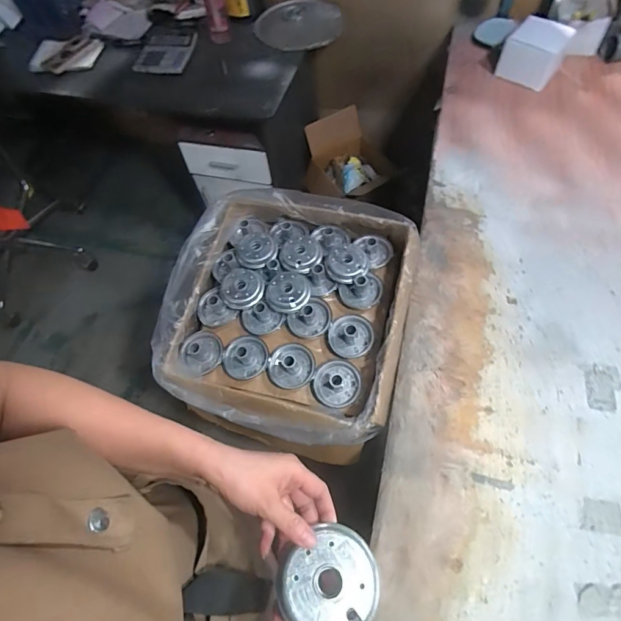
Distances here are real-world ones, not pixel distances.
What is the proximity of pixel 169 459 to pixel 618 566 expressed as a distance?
66.3cm

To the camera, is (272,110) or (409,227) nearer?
(409,227)

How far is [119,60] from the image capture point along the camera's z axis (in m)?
1.292

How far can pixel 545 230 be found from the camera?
887mm

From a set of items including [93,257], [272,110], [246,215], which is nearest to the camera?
[246,215]

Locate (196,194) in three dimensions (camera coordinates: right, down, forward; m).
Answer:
(-0.555, -0.564, 1.932)

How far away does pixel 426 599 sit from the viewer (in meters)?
0.571

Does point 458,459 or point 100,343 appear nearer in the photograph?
point 458,459

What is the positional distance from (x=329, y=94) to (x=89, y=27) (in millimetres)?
903

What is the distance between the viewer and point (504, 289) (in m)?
0.806

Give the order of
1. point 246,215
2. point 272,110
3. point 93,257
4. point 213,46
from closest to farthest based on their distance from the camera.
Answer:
1. point 246,215
2. point 272,110
3. point 213,46
4. point 93,257

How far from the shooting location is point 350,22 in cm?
143.0

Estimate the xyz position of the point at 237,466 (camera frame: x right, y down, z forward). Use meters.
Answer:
(-0.067, 0.144, 0.364)

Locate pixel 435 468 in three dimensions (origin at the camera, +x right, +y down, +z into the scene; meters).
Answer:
(0.205, 0.260, 0.651)

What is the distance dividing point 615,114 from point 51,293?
2276 mm

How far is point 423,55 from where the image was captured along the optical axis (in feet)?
4.777

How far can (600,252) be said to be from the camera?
0.847 metres

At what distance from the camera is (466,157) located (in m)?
0.995

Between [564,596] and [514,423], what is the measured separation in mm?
243

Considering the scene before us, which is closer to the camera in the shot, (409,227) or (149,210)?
(409,227)

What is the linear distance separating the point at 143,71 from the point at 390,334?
1.131m

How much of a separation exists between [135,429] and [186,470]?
5.9 centimetres

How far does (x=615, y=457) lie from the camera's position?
0.646 m
